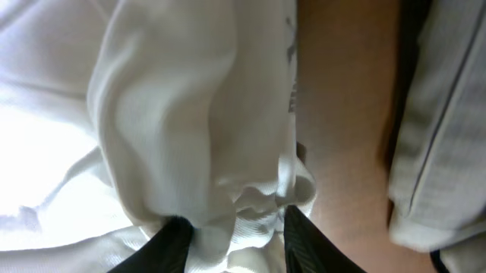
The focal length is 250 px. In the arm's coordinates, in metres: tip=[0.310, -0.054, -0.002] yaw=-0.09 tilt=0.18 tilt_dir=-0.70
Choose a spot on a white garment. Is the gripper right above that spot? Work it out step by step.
White garment: pixel (183, 139)
Where the gripper would land: (239, 224)
Gap right in the picture ≈ -0.017 m
Gap up in the picture ≈ 0.037 m
Picture right, in the arm's axes = (cos(yaw), sin(yaw)) = (cos(-0.09), sin(-0.09)) = (0.996, -0.090)
Picture up, in the arm's axes = (-sin(yaw), cos(yaw)) = (0.090, 0.996)
Move = gap right * picture right + gap up * picture up = -0.017 * (0.996, -0.090) + 0.037 * (0.090, 0.996) = (-0.014, 0.038) m
Goal = tip + move = (0.310, -0.054) + (-0.014, 0.038) = (0.296, -0.016) m
Length of the move = sqrt((-0.014)^2 + 0.038^2) = 0.040 m
Lined up (within 0.02 m)? 0.040 >= 0.02, so no
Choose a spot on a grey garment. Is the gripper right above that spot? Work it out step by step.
Grey garment: pixel (437, 178)
Where the gripper would land: (239, 224)
Gap right in the picture ≈ 0.064 m
Gap up in the picture ≈ 0.025 m
Picture right, in the arm's axes = (cos(yaw), sin(yaw)) = (cos(-0.09), sin(-0.09)) = (0.996, -0.090)
Picture up, in the arm's axes = (-sin(yaw), cos(yaw)) = (0.090, 0.996)
Move = gap right * picture right + gap up * picture up = 0.064 * (0.996, -0.090) + 0.025 * (0.090, 0.996) = (0.066, 0.019) m
Goal = tip + move = (0.310, -0.054) + (0.066, 0.019) = (0.376, -0.035) m
Length of the move = sqrt(0.066^2 + 0.019^2) = 0.069 m
Lined up (within 0.02 m)? 0.069 >= 0.02, so no
